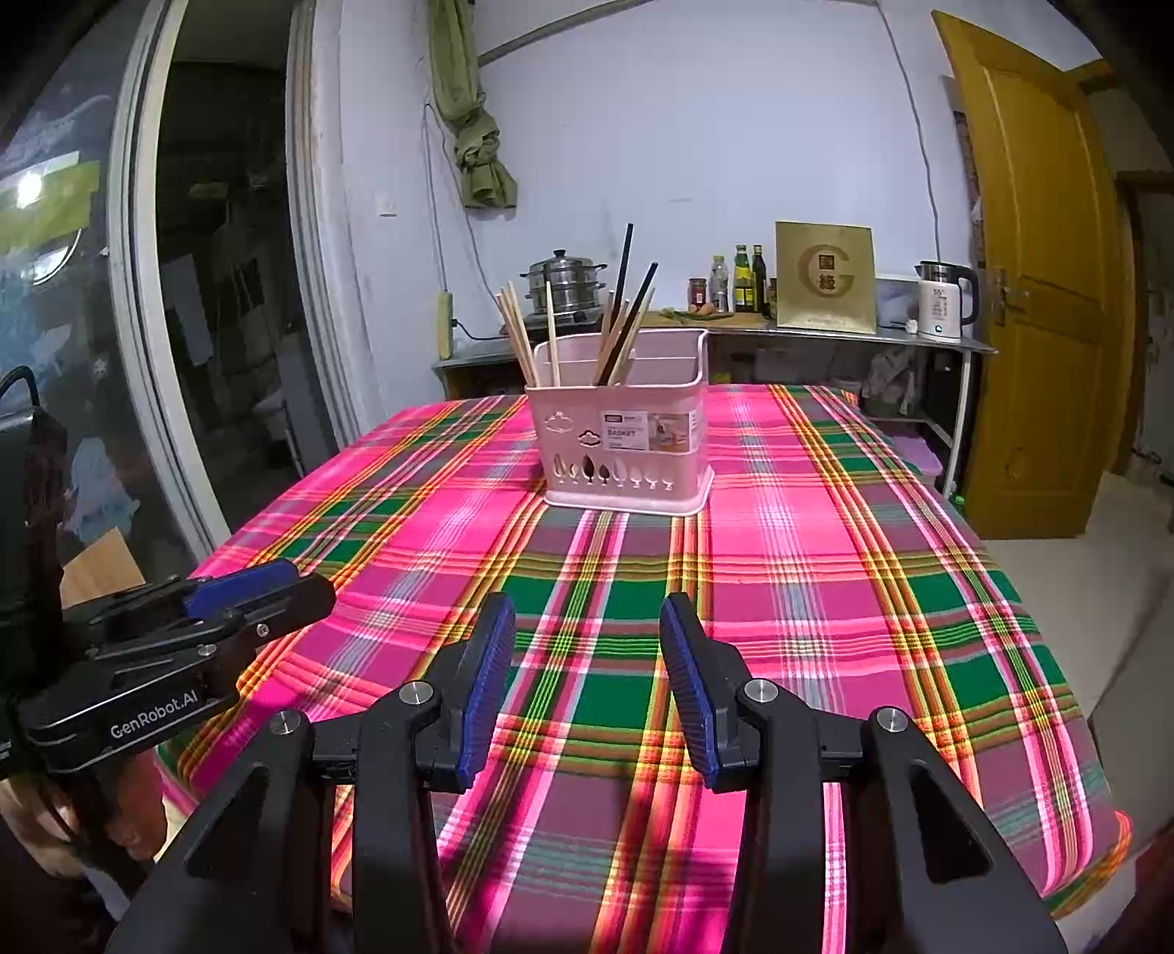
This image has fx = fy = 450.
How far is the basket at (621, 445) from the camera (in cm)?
37.9
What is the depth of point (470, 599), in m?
0.304
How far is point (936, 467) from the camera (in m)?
1.117
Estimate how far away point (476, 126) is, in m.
1.322
